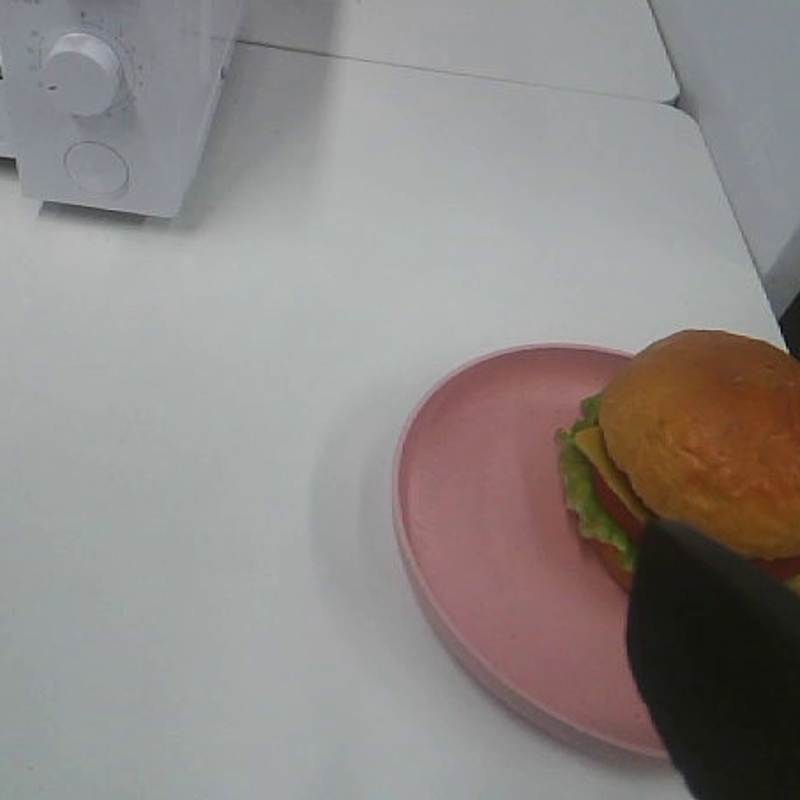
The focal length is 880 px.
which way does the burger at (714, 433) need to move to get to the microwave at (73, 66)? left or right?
left

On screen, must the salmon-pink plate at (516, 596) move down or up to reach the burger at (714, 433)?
up

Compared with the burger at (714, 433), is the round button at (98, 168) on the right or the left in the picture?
left

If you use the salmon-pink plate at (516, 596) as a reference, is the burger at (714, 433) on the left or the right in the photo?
right

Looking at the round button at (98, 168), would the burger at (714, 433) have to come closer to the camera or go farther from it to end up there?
farther

